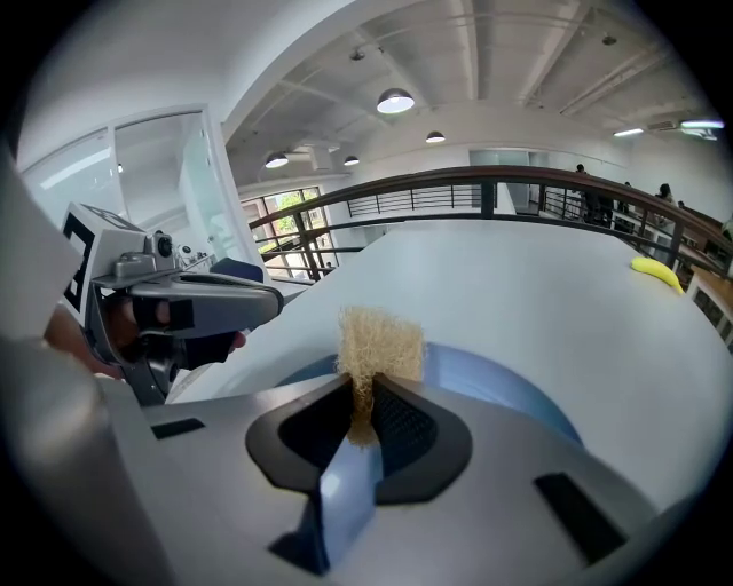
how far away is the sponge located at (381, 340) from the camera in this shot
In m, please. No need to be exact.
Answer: Approx. 0.11 metres.
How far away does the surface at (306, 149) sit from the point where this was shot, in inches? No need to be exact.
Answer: Approx. 154 inches.
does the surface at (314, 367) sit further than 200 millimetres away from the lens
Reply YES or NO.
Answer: NO.
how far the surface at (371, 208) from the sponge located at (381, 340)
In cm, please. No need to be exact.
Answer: Approx. 781 centimetres.
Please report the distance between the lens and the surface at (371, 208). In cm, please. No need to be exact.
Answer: Approx. 706 centimetres.
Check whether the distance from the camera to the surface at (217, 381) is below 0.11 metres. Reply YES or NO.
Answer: NO.
